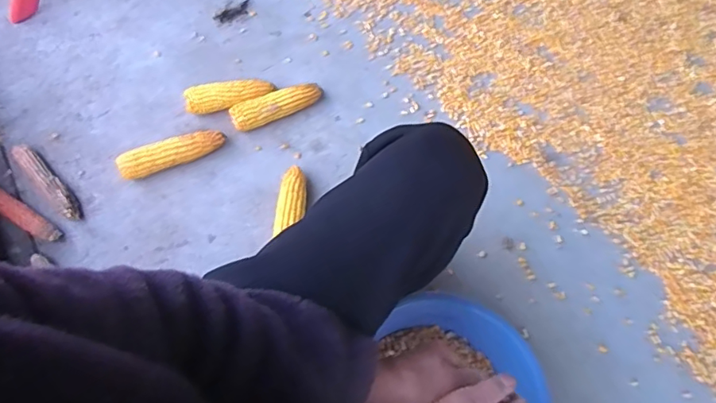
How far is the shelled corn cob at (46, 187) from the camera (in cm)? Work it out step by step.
Edge pixels: (14, 145), (80, 220)
Physical span ≈ 18.3 cm
Span in pixels = √((80 - 14)² + (220 - 145)²) = 100 px
Focal length ≈ 520 px
Distance = focal length × physical span / span in pixels = 520 × 18.3 / 100 = 95.2 cm
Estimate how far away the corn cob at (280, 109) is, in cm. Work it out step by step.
Edge pixels: (231, 122), (321, 89)
Physical span ≈ 19.6 cm
Span in pixels = √((321 - 231)² + (122 - 89)²) = 96 px
Distance = focal length × physical span / span in pixels = 520 × 19.6 / 96 = 106.2 cm
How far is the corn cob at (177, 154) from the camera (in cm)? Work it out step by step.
Edge pixels: (118, 169), (224, 134)
Physical span ≈ 21.4 cm
Span in pixels = √((224 - 118)² + (169 - 134)²) = 112 px
Distance = focal length × physical span / span in pixels = 520 × 21.4 / 112 = 99.4 cm
